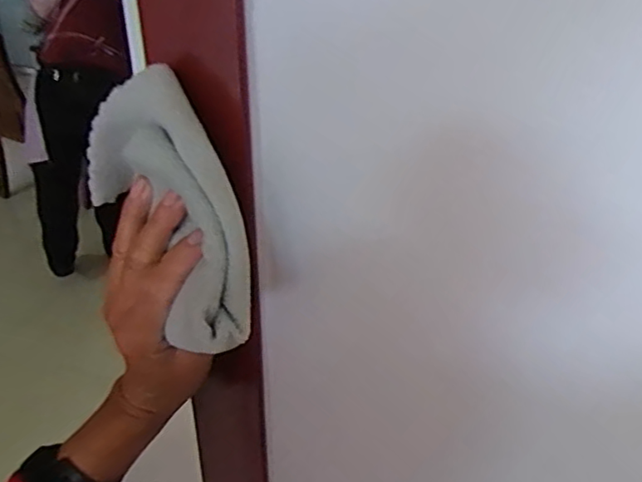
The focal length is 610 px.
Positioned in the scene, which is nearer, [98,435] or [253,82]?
[253,82]

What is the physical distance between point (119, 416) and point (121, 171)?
16.3 centimetres

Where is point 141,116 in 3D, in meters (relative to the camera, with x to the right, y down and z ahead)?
(-0.096, -0.066, 0.329)

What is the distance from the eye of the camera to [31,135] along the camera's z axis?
2239mm

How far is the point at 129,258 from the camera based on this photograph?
362 millimetres

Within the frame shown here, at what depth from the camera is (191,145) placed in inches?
12.69

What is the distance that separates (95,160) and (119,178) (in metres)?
0.02

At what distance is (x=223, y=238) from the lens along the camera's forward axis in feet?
1.07

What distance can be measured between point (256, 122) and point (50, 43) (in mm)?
2248

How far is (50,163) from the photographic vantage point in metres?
2.35

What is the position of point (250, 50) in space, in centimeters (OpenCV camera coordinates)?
(-3.7, -10.0, 32.3)

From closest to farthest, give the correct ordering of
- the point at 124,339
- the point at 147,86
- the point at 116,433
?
1. the point at 147,86
2. the point at 124,339
3. the point at 116,433

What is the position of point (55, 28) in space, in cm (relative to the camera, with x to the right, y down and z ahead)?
(-96.5, -77.2, 224.6)

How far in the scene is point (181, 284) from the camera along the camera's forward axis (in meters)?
0.35

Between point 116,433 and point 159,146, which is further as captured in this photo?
point 116,433

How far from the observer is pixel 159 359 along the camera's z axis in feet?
1.24

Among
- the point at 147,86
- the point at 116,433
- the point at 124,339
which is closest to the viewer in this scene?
the point at 147,86

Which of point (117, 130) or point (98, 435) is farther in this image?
point (98, 435)

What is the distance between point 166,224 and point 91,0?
2.18 metres

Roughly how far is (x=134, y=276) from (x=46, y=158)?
220.5 cm

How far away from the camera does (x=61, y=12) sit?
224.4 centimetres

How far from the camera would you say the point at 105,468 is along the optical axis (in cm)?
41.5

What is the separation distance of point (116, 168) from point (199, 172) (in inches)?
3.09
